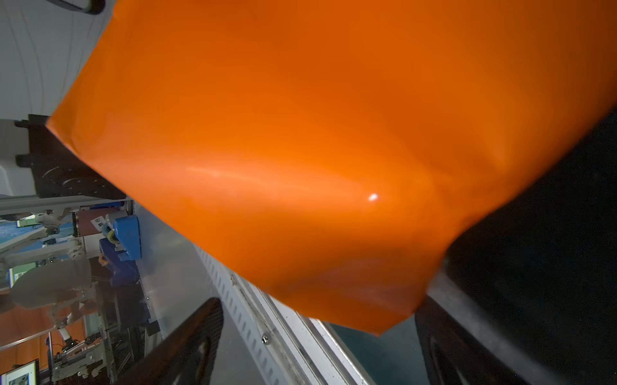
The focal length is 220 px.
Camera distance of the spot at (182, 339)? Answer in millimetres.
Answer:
68mm
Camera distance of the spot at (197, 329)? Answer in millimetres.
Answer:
75mm
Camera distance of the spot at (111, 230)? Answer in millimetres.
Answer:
619mm
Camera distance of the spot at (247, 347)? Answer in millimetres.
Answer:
251mm
